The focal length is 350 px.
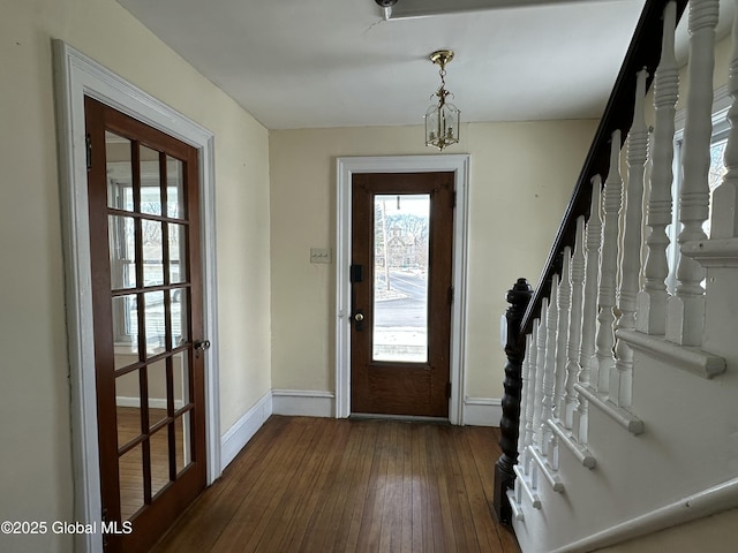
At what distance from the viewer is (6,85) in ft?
3.48

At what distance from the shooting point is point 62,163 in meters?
1.22

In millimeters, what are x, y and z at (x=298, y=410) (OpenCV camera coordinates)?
(-620, 1175, 3104)

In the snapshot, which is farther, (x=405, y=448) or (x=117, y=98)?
(x=405, y=448)

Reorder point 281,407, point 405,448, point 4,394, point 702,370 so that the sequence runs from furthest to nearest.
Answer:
point 281,407
point 405,448
point 4,394
point 702,370

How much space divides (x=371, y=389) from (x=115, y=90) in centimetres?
257

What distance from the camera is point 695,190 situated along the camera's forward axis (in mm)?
672

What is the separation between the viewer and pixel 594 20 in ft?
5.13

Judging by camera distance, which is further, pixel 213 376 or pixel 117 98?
pixel 213 376

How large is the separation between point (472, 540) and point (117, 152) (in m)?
2.44

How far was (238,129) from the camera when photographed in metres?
2.48

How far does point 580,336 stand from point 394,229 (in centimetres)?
189

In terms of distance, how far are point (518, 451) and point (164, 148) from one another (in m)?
2.34

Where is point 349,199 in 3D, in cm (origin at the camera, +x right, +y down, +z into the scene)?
(-16, -63, 291)

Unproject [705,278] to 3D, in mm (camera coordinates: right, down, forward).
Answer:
(626, 3, 661)

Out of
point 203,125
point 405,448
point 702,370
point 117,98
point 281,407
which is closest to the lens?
point 702,370

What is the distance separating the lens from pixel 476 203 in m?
2.82

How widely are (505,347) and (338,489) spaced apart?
51.1 inches

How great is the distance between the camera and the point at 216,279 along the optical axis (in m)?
2.19

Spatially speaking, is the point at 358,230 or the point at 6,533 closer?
the point at 6,533

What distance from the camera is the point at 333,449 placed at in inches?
100

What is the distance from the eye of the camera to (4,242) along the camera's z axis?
106cm

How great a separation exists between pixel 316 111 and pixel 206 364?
1891 mm
